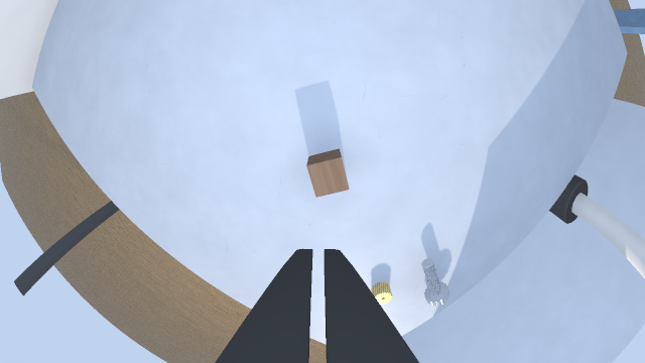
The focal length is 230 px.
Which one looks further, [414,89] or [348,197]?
[348,197]

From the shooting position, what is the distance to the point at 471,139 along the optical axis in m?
0.229

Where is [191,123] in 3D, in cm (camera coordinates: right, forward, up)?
(-14.4, 22.4, 6.4)

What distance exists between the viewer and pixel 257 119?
224 millimetres

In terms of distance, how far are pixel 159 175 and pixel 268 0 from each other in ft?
0.791

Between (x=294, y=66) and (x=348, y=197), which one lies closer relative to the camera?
(x=294, y=66)

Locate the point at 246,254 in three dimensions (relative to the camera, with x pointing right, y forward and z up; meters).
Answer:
(-0.101, 0.287, -0.097)

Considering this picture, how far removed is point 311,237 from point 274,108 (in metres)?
0.154

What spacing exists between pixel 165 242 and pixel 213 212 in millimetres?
115

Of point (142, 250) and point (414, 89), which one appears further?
point (142, 250)

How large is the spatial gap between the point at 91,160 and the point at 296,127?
1.118 ft

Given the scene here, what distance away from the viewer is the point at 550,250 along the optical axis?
329mm

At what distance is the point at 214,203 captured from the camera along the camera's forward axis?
0.260 metres

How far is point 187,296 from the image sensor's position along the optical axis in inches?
64.80

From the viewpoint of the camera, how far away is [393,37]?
192 mm

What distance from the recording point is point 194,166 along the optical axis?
243 millimetres

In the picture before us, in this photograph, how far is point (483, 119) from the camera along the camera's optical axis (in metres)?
0.219
